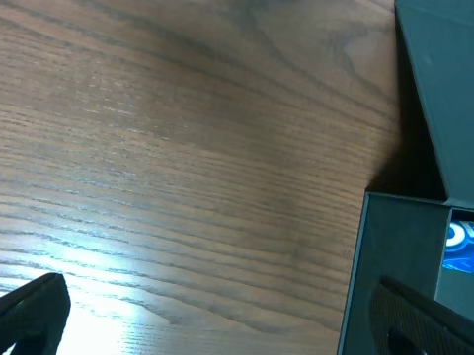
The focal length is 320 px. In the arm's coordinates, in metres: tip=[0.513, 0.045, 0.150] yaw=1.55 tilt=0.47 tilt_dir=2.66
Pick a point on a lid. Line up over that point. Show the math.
Lid: at (466, 35)
Where the gripper would land: (168, 213)
Error right in the picture ≈ 0.267 m
Error up in the picture ≈ 0.160 m
Picture right, in the arm's axes = (cos(yaw), sin(yaw)) = (cos(1.55), sin(1.55)) = (0.021, 1.000)
Picture up, in the arm's axes = (-sin(yaw), cos(yaw)) = (-1.000, 0.021)
Move = error right × picture right + error up × picture up = 0.267 × (0.021, 1.000) + 0.160 × (-1.000, 0.021) = (-0.154, 0.270) m
Goal = tip + move = (0.513, 0.045) + (-0.154, 0.270) = (0.359, 0.315) m
Length of the move = √((-0.154)² + 0.270²) = 0.311 m
Already lined up (within 0.02 m)? 0.311 ≥ 0.02, so no
